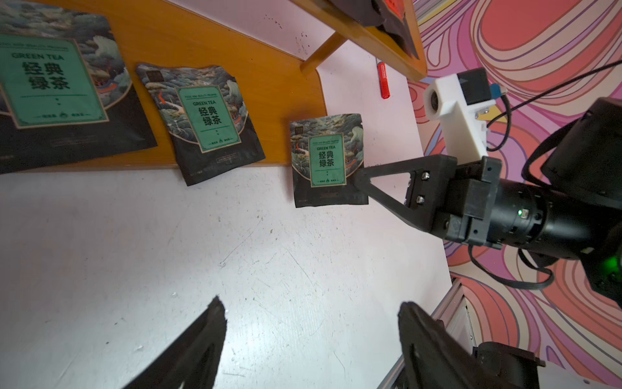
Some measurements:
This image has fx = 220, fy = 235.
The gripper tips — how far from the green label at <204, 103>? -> Something like 17.5 centimetres.
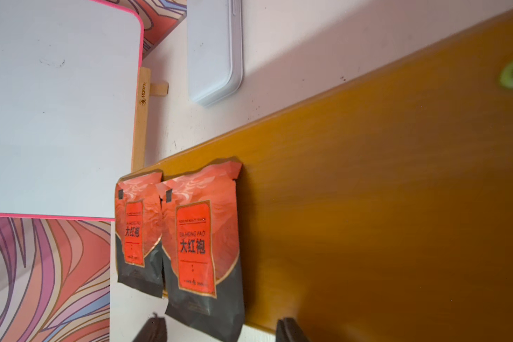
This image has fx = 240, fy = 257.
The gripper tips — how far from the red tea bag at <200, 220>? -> Something like 5.8 centimetres.
